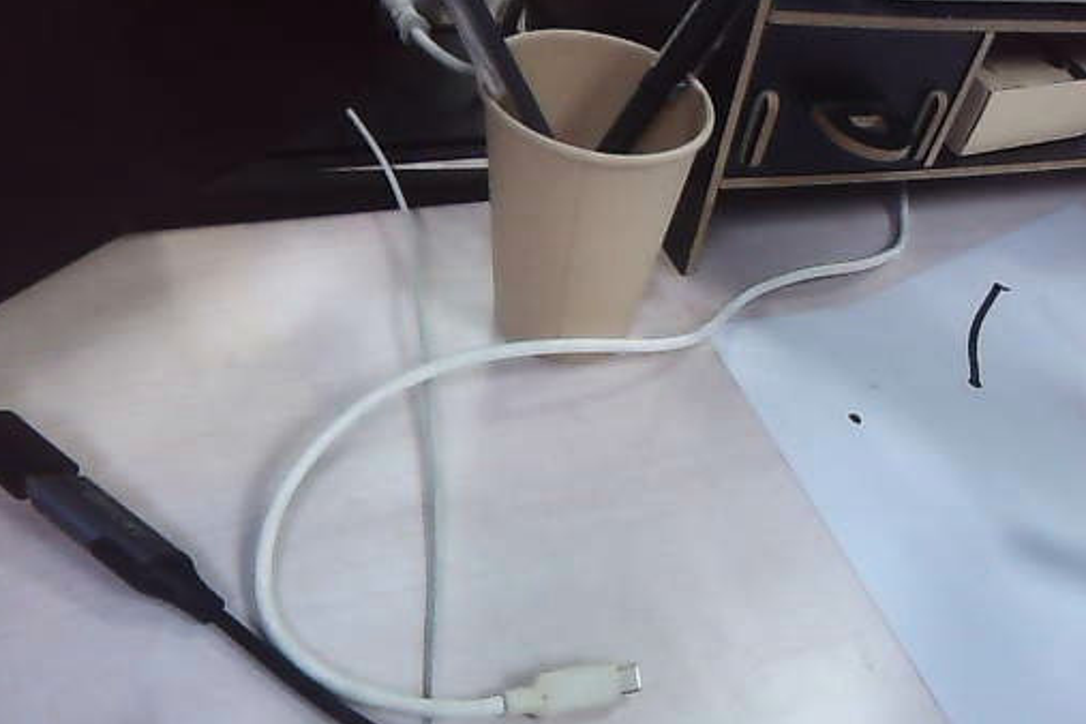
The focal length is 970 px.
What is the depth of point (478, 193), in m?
0.41
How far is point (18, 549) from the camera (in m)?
0.27
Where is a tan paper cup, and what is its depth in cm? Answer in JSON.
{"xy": [579, 215], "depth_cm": 30.7}
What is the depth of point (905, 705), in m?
0.30
